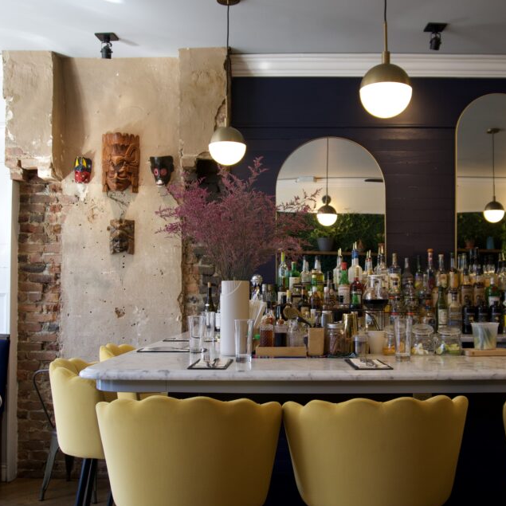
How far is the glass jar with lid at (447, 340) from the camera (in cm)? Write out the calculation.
Edges: (448, 326), (448, 355)
Real span ~ 12.7 cm
Span in the image = 355 - 326 = 29 px
Focal length ~ 580 px
Depth = focal length * real span / span in the image = 580 * 12.7 / 29 = 254.0 cm
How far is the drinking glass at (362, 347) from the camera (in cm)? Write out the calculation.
Edges: (361, 333), (361, 361)
Real span ~ 12.3 cm
Span in the image = 361 - 333 = 28 px
Depth = focal length * real span / span in the image = 580 * 12.3 / 28 = 254.8 cm
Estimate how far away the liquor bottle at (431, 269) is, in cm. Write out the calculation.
Edges: (432, 248), (430, 294)
Real span ~ 36.2 cm
Span in the image = sqrt((432 - 430)**2 + (294 - 248)**2) = 46 px
Depth = focal length * real span / span in the image = 580 * 36.2 / 46 = 456.4 cm
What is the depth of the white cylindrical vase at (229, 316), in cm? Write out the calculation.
Edges: (233, 280), (233, 356)
Real span ~ 34.4 cm
Span in the image = 356 - 280 = 76 px
Depth = focal length * real span / span in the image = 580 * 34.4 / 76 = 262.5 cm
